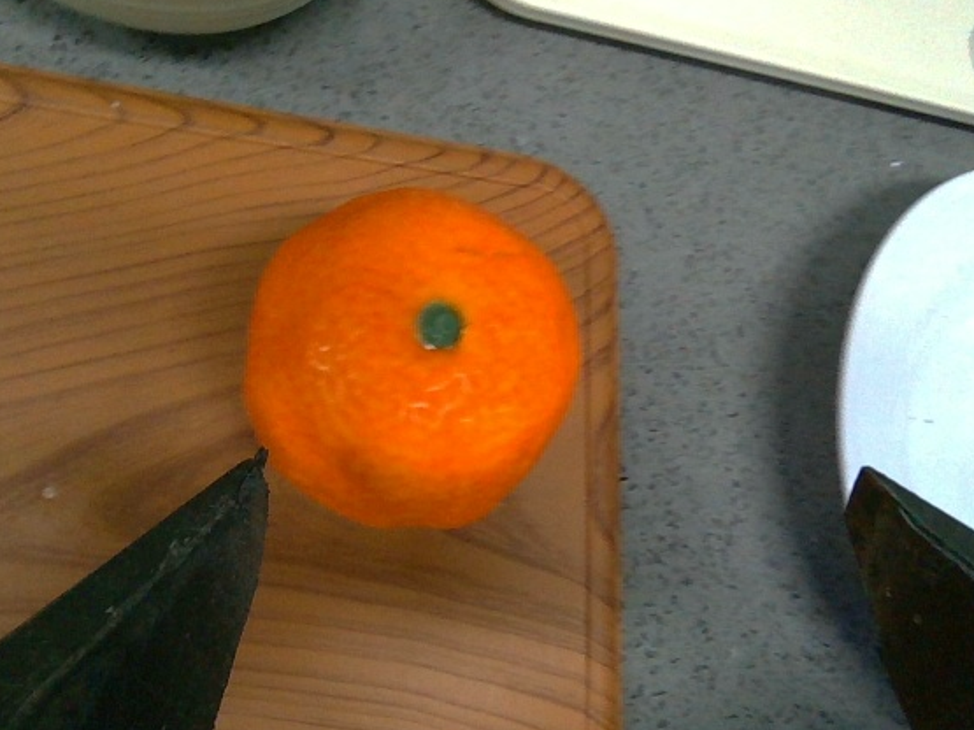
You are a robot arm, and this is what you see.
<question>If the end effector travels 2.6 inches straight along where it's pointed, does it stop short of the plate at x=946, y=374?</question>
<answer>yes</answer>
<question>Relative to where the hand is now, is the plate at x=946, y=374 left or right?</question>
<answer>right</answer>
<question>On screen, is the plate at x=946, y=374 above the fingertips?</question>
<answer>yes</answer>
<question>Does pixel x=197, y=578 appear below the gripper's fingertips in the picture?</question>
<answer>yes</answer>
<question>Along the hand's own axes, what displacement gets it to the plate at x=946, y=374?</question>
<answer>right 6.5 inches, then down 2.7 inches, then forward 5.8 inches</answer>
